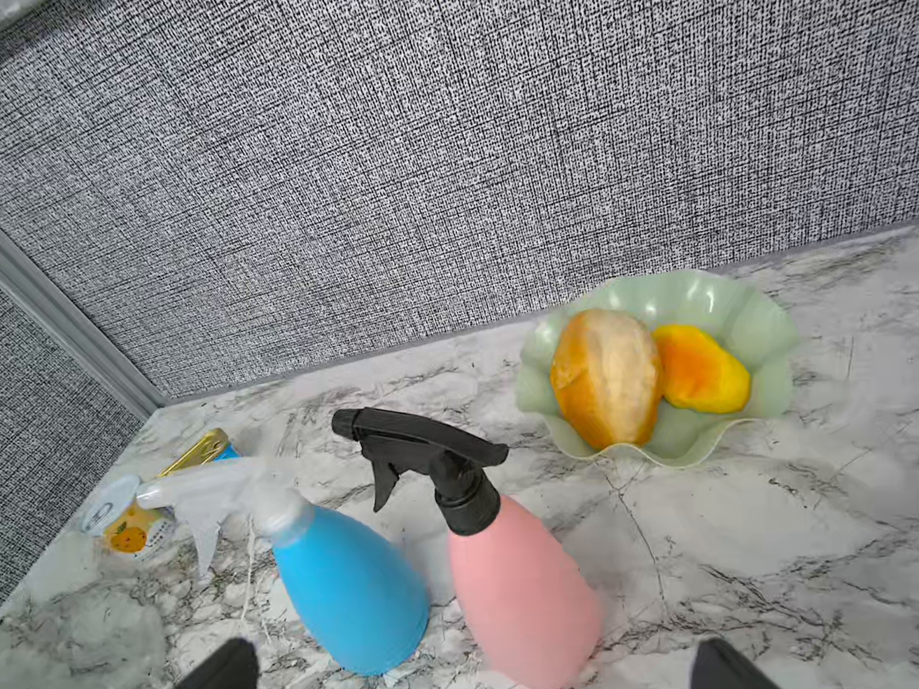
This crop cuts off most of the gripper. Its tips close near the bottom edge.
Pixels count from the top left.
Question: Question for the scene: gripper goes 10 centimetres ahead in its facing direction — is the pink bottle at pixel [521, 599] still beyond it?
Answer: Yes

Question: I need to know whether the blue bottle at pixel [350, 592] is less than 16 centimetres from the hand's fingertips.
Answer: No

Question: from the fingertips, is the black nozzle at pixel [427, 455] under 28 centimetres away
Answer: Yes

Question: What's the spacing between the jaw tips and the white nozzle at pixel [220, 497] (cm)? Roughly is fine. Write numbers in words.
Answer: Twenty-four centimetres

